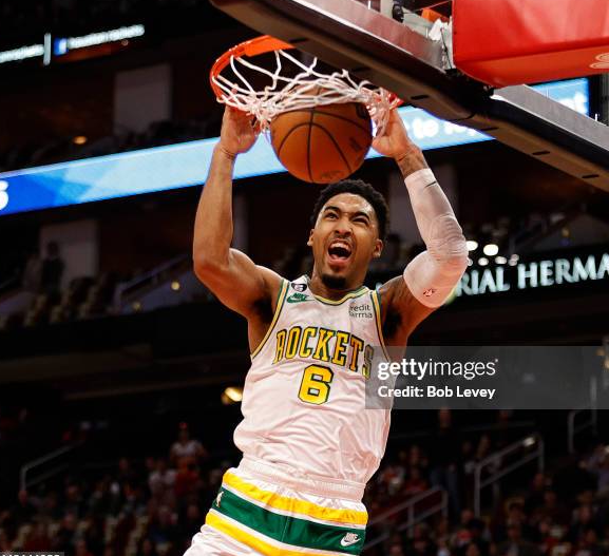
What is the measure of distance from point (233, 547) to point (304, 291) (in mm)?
1014

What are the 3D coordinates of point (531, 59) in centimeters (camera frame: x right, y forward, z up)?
(81, 438, 78)

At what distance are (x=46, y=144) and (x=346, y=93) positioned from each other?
756 inches

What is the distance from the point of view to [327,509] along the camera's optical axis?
4487 mm

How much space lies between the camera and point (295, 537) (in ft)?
14.5

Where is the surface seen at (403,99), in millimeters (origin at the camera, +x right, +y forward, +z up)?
(352, 4375, 633)

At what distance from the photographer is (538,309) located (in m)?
18.0

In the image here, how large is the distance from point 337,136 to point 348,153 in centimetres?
9

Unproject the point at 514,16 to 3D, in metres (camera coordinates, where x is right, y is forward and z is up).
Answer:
(0.75, 4.37, 0.93)

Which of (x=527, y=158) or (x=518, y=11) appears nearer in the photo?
(x=518, y=11)

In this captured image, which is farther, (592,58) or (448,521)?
(448,521)

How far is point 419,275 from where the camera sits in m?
4.62

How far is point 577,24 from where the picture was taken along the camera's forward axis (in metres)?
4.30

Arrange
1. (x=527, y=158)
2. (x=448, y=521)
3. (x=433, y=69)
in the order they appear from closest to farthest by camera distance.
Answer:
1. (x=433, y=69)
2. (x=448, y=521)
3. (x=527, y=158)

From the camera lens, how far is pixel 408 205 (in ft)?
66.5

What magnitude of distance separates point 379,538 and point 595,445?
3319 mm

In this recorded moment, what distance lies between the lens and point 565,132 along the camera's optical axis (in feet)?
15.6

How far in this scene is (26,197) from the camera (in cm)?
2082

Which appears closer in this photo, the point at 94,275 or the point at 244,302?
the point at 244,302

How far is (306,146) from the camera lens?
4704mm

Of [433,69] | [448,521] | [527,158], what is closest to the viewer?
[433,69]

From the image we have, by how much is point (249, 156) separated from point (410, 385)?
882 cm

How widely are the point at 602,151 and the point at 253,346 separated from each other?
1.57 metres
